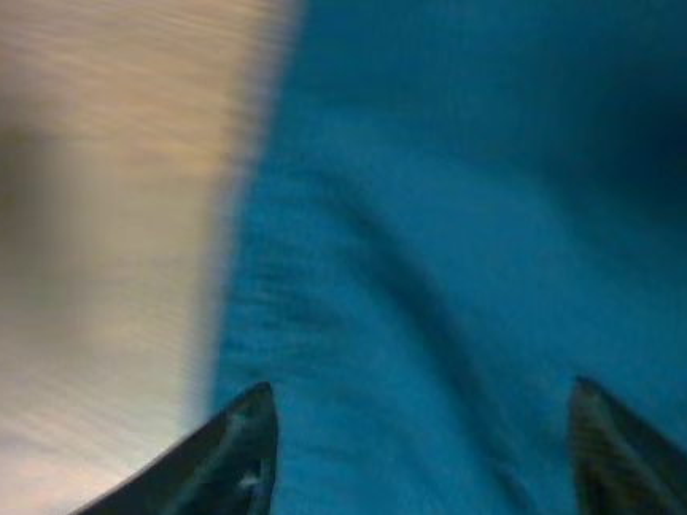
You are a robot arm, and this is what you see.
the navy fabric at (530, 221) side-to-side offset from the fingertips - 2.2 inches right
approach-axis distance from fingertips to the navy fabric at (530, 221) - 6.9 inches
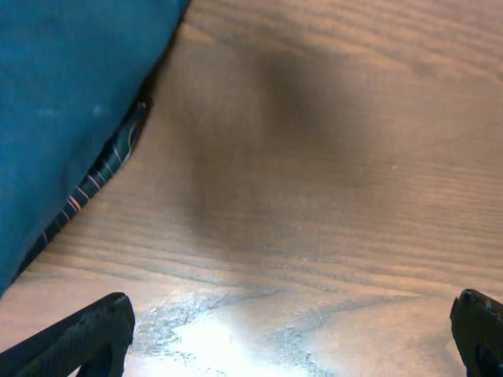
the navy fabric at (57, 57) side-to-side offset from the fingertips - 4.7 inches left
approach-axis distance from fingertips to the navy fabric at (57, 57) - 4.5 inches
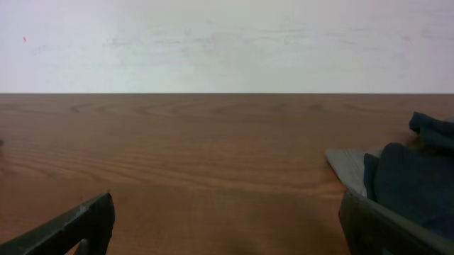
the navy fabric at (408, 176) side-to-side offset from the fingertips - 9.6 inches right
approach-axis distance from fingertips to the navy fabric at (408, 176) - 7.0 inches
